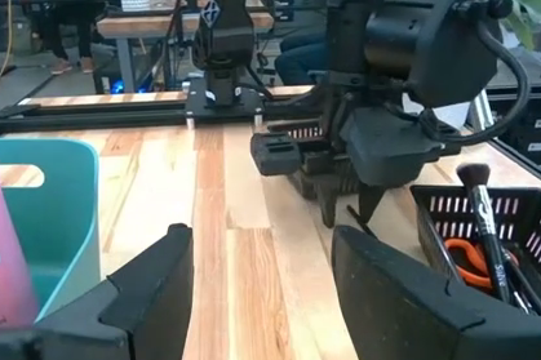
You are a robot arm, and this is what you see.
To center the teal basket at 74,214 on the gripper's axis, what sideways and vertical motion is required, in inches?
left: 5.5 and down: 3.7
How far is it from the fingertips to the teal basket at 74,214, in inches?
10.7
